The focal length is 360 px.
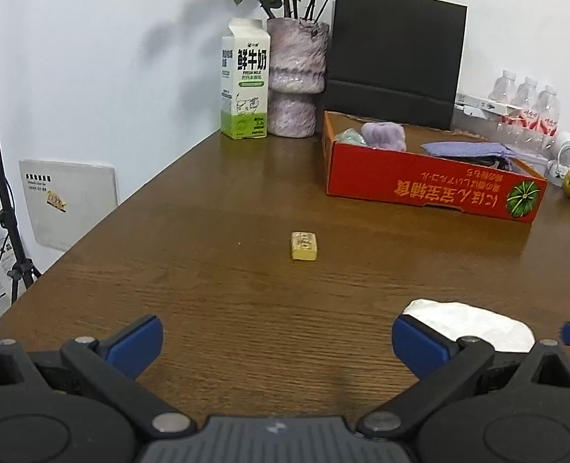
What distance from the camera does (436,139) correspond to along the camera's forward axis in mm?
619

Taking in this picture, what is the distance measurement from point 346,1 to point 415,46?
0.155 meters

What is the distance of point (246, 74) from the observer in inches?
24.24

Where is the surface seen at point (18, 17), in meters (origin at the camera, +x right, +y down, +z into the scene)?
(-0.824, -0.667, 0.735)

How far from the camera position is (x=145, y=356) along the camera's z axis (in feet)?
0.396

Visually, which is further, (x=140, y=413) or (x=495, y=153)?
(x=495, y=153)

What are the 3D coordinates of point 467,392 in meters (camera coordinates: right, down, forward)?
(0.046, 0.040, 0.075)

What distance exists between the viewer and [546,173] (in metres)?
0.699

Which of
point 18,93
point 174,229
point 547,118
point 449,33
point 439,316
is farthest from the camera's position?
point 18,93

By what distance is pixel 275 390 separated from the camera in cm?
19.9

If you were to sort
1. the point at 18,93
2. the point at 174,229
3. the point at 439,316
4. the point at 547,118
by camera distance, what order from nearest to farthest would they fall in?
1. the point at 439,316
2. the point at 174,229
3. the point at 547,118
4. the point at 18,93

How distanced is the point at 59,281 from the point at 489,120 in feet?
2.462

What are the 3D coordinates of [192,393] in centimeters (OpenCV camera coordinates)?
(-5.4, 9.5, 19.1)

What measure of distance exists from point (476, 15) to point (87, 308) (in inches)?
34.38

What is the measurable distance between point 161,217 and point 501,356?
0.351m

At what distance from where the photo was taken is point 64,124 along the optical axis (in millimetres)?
892

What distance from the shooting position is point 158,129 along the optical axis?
0.862m

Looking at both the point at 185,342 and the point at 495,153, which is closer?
the point at 185,342

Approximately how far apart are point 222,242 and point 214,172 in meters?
0.192

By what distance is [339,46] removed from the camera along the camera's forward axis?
614mm

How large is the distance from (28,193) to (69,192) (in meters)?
0.218

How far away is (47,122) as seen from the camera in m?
0.896

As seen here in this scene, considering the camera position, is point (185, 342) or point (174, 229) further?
point (174, 229)
